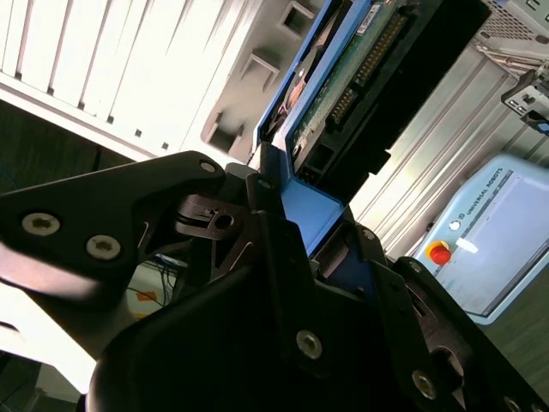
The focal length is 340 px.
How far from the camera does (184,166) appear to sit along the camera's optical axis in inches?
4.13

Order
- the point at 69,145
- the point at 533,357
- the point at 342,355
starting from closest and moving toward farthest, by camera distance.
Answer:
the point at 342,355 → the point at 69,145 → the point at 533,357

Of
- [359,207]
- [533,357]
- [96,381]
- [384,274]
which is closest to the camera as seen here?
[96,381]

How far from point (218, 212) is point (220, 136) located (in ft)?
1.222

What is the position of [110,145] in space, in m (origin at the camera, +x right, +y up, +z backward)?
(-0.232, 0.083, -0.479)

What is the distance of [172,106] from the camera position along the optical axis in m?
0.457

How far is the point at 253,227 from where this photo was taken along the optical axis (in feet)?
0.321

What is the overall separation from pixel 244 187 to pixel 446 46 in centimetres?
7.8

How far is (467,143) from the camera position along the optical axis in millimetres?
491

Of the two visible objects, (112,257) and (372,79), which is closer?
(112,257)

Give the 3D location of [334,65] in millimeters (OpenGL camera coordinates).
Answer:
(27, 61, -148)

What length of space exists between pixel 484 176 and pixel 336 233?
440mm

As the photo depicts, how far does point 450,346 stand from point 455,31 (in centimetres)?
9.4

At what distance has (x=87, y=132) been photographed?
0.470 m

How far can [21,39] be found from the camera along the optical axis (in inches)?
16.26

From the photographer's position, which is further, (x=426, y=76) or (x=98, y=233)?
(x=426, y=76)

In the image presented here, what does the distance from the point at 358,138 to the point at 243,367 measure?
8.7cm

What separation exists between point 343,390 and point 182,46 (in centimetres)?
44.1

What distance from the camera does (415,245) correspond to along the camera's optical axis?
0.581m

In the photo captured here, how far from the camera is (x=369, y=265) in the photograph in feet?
0.343

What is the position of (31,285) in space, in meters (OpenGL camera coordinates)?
(-0.047, -0.016, -0.065)

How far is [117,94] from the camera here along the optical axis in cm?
44.8

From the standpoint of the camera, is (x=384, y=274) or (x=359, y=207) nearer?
(x=384, y=274)
